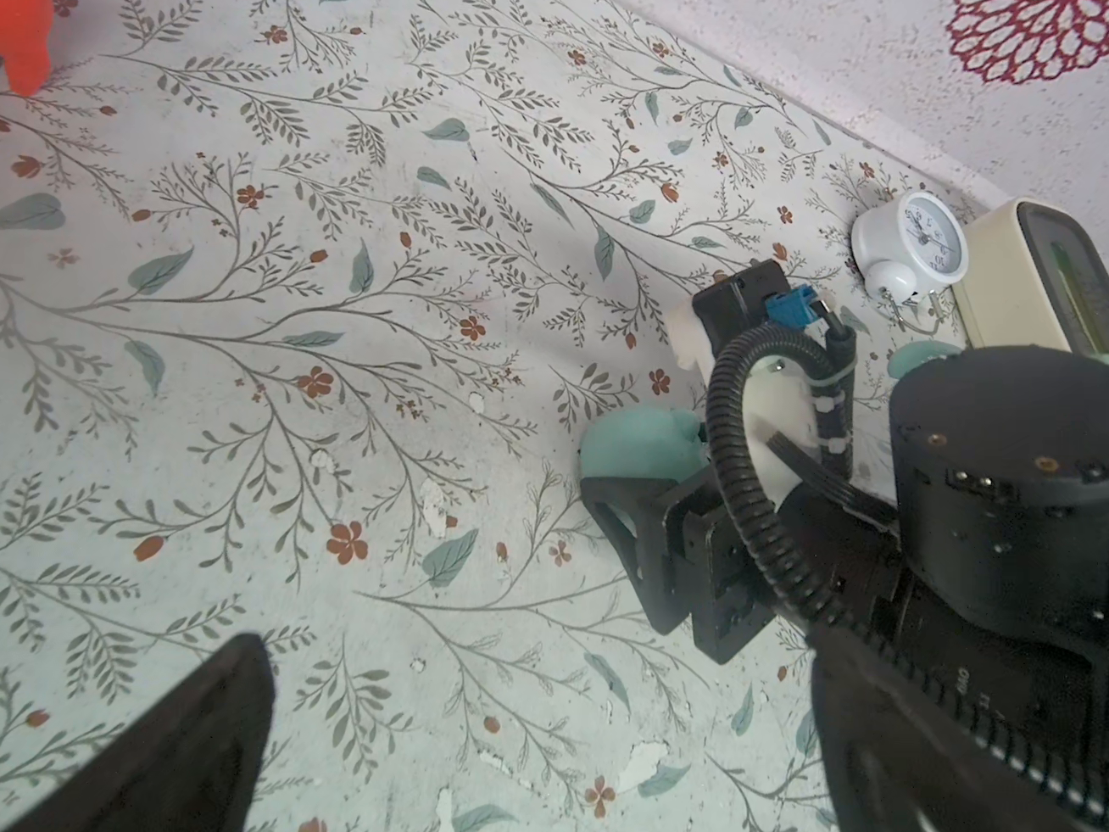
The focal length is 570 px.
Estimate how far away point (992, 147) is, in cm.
61.0
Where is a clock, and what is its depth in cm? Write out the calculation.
Position in the image: (909, 242)
Endpoints: (889, 202), (930, 293)
Apparent size = sqrt((930 - 889)^2 + (293 - 202)^2) = 100 px
Real size ≈ 7.7 cm
Depth = focal length * real size / apparent size = 570 * 7.7 / 100 = 43.9 cm
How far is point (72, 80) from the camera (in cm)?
29.9
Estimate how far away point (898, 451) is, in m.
0.157
